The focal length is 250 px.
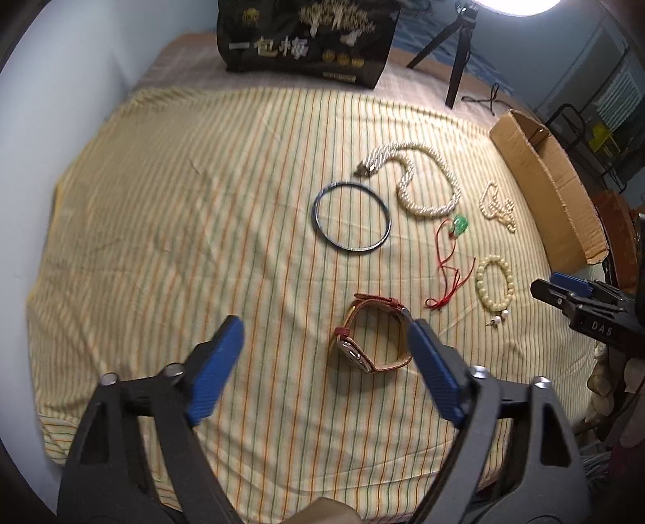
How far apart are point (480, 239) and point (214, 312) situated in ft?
0.85

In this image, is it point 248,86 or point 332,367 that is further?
point 248,86

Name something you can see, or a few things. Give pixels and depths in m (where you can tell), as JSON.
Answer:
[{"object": "red-strapped watch", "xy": [372, 336], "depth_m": 0.180}, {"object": "striped cloth", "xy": [181, 201], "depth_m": 0.192}, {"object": "thick white pearl rope", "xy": [419, 184]}, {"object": "cream bead bracelet", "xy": [494, 284]}, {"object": "dark bangle", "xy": [352, 217]}]

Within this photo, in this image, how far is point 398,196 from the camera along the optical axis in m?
0.23

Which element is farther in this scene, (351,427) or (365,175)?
(365,175)

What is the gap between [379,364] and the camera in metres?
0.17

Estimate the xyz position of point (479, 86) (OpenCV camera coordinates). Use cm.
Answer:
(37.1, -39.8, 40.1)

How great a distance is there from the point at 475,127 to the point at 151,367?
1.626ft

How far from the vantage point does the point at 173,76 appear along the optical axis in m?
0.27

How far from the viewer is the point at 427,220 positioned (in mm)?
224

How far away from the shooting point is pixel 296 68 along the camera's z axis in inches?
10.76

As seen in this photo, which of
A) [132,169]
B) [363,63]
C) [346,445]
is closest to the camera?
[346,445]

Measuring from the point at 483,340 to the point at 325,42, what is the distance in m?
0.39

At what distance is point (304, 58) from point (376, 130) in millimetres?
149

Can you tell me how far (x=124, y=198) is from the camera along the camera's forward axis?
18.2 cm

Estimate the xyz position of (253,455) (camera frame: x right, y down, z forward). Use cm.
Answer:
(-5.1, 14.8, 13.3)

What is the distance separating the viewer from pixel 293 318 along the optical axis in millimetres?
175

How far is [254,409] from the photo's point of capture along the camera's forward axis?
0.489ft
